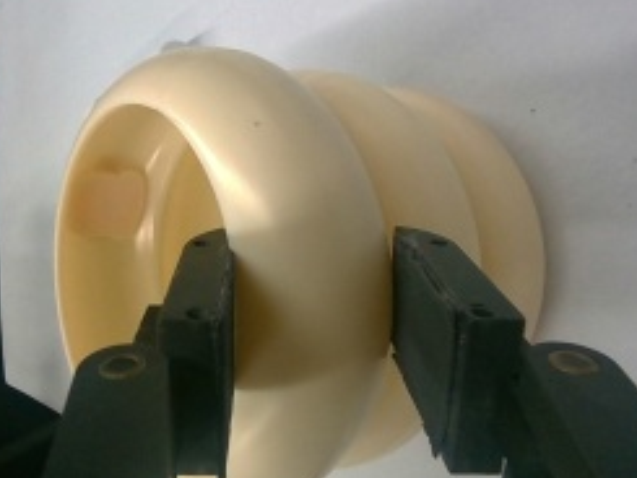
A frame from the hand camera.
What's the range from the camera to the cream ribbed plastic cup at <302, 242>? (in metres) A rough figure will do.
0.09 metres
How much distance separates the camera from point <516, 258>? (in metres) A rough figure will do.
0.15 metres
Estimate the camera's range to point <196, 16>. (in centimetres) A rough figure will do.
28 centimetres
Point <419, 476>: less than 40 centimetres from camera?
Yes
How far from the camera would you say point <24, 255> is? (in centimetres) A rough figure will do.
51 centimetres
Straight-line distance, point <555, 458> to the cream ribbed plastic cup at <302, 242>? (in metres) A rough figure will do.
0.04 metres
